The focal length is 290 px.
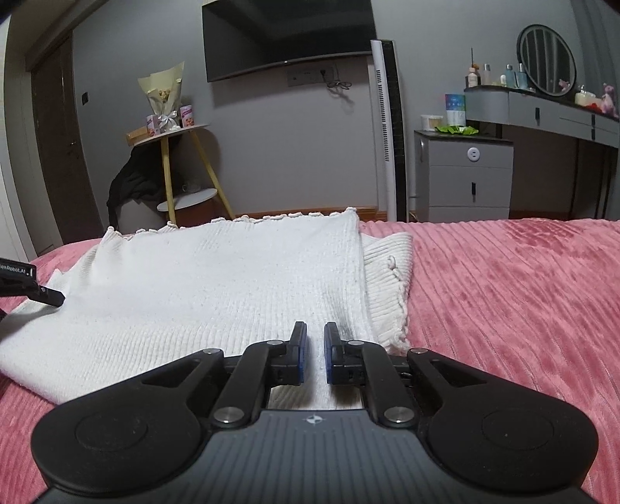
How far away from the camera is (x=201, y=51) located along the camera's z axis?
1.311 metres

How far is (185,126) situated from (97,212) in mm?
1480

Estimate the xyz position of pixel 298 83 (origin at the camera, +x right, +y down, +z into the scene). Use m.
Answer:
(-0.085, -0.980, 1.371)

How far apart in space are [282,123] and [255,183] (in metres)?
0.400

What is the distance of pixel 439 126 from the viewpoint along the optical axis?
3.825 ft

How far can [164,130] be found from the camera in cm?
127.7

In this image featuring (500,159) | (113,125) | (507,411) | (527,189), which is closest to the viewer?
(507,411)

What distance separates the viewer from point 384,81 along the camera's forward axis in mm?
1056

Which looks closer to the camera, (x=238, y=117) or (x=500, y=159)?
(x=500, y=159)

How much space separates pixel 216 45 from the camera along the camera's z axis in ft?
3.959

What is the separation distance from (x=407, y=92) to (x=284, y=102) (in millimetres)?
672

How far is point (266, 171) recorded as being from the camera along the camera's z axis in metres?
1.652

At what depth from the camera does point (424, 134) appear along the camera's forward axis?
1.097 meters

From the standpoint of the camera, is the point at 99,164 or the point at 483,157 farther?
the point at 99,164

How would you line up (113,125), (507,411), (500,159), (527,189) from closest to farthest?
(507,411) → (500,159) → (527,189) → (113,125)

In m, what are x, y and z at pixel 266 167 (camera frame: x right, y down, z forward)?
(-0.287, -0.560, 1.641)

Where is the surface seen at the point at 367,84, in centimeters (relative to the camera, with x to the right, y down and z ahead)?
(27.8, -93.9, 131.2)

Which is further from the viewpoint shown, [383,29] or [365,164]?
[365,164]

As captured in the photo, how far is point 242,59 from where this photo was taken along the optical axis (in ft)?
4.051

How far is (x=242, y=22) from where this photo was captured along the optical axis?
1124 mm

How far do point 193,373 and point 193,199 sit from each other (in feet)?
5.422

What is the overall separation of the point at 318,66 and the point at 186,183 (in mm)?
1070

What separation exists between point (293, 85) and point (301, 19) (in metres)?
0.392
